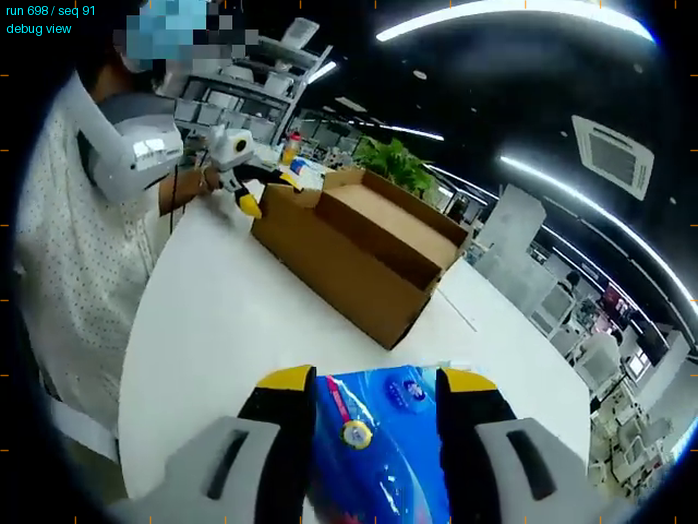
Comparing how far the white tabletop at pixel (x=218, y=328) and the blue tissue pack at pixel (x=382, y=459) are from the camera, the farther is the white tabletop.
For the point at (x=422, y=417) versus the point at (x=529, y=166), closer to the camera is the point at (x=422, y=417).
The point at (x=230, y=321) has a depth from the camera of 19.8 cm.
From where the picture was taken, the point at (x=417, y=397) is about 15.3 cm away.
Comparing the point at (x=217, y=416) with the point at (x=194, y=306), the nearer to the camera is the point at (x=217, y=416).
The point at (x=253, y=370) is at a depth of 16.9 cm.
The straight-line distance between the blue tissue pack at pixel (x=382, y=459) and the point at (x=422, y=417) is 4.9 cm.
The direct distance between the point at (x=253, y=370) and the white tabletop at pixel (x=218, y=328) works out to 5.6 cm.
